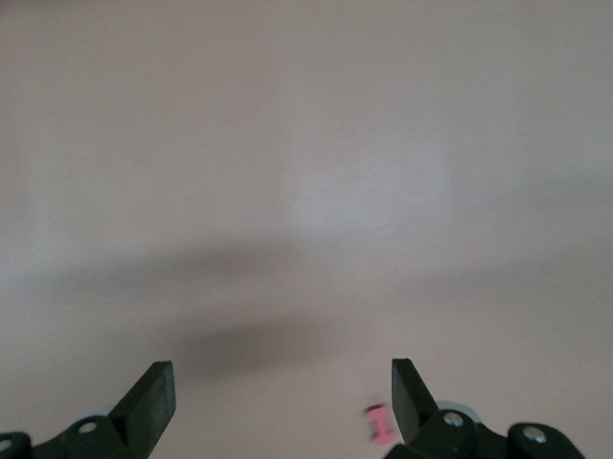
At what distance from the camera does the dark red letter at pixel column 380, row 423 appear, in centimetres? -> Approximately 31.5 cm.
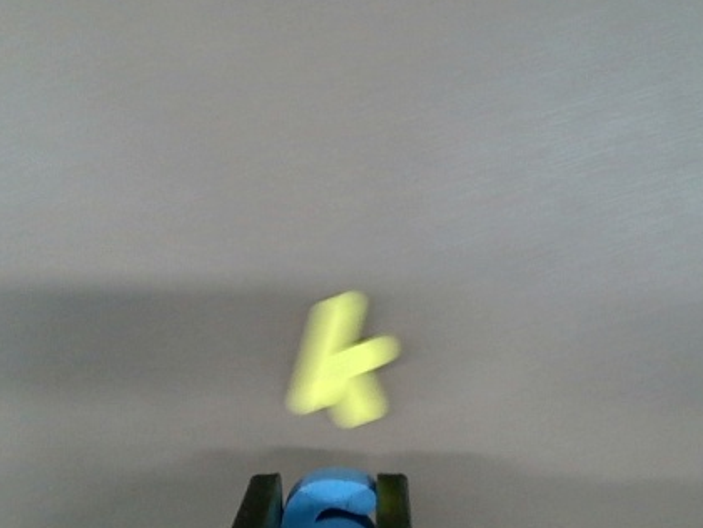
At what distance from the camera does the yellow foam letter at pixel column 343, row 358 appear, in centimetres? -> Approximately 17.7 cm.
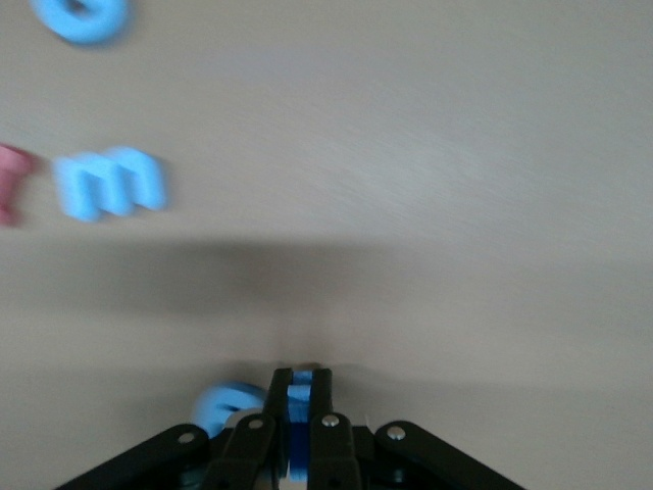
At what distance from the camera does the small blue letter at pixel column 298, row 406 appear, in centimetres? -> Approximately 13.4 cm.
